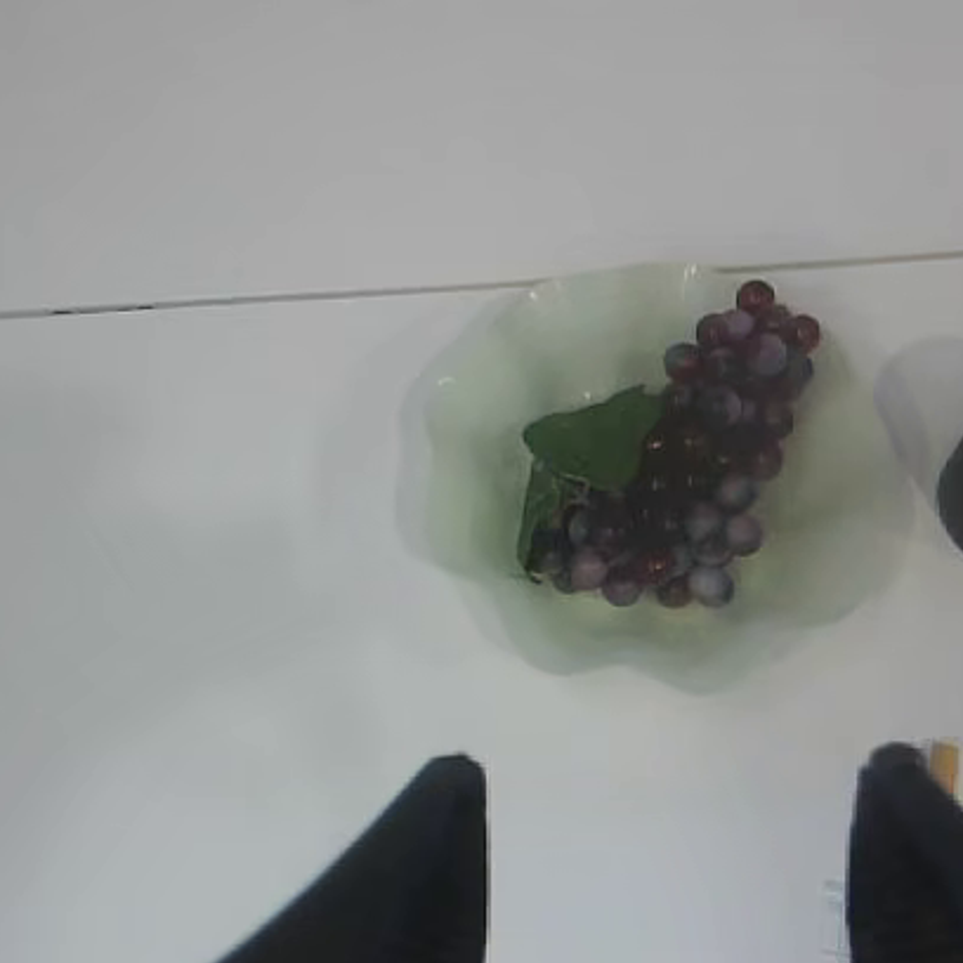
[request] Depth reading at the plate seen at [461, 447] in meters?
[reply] 0.545 m
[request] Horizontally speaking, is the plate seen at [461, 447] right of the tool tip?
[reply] No
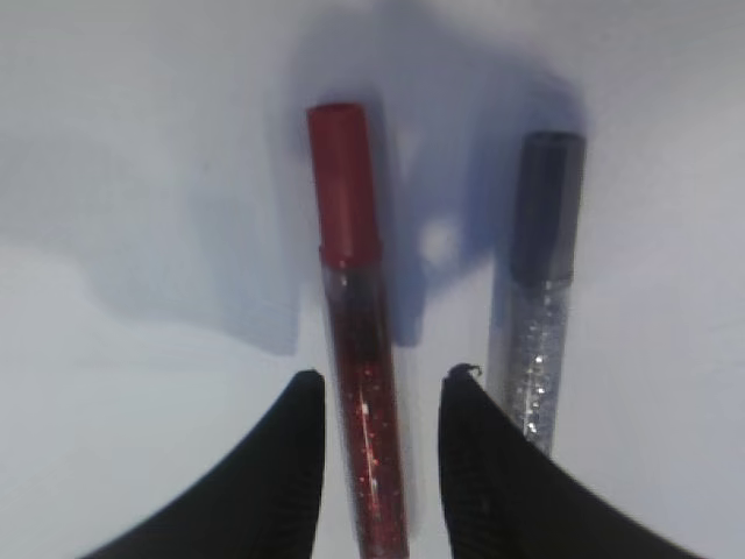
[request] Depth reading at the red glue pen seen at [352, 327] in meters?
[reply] 0.129 m
